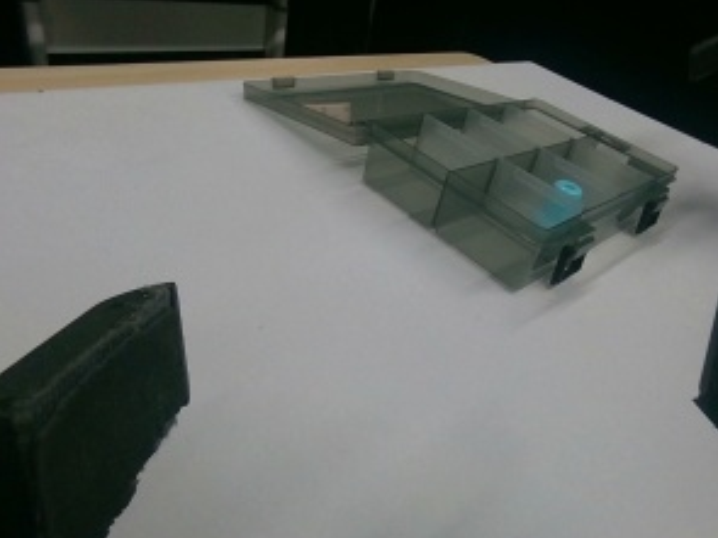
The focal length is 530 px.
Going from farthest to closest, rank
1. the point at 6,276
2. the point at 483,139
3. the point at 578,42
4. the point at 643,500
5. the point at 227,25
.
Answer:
the point at 227,25
the point at 578,42
the point at 483,139
the point at 6,276
the point at 643,500

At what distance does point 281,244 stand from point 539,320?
0.451 feet

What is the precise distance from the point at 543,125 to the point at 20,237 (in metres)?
0.345

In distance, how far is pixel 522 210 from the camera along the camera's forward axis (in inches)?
12.07

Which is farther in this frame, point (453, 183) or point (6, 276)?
point (453, 183)

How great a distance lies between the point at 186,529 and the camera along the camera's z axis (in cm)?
15.4

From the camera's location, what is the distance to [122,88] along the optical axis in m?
0.395

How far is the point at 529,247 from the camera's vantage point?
0.260 metres

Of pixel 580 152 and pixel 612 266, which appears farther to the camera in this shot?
pixel 580 152

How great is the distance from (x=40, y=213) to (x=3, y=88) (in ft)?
0.561

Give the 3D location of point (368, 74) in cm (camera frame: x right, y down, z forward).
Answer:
(1.1, -19.1, 51.4)

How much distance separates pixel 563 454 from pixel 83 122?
33.1cm

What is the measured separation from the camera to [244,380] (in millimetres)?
201

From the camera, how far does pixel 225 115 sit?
1.269ft

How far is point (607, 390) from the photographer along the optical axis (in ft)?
0.757

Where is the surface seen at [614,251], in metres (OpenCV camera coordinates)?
(0.169, -0.011, 0.336)

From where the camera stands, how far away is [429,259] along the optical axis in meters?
0.289
